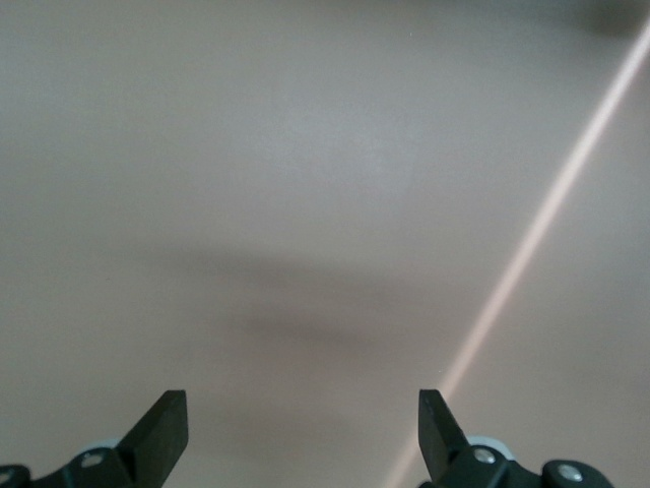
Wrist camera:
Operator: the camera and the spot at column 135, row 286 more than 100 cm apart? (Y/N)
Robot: N.
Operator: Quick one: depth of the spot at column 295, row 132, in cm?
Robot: The camera is 50.4 cm from the spot at column 295, row 132.
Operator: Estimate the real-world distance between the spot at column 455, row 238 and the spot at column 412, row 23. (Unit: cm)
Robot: My estimate is 27.8 cm.
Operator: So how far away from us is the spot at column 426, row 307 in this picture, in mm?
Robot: 537 mm.
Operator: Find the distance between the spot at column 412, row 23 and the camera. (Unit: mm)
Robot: It's roughly 489 mm from the lens.
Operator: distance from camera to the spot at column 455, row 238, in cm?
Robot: Looks like 52.6 cm.
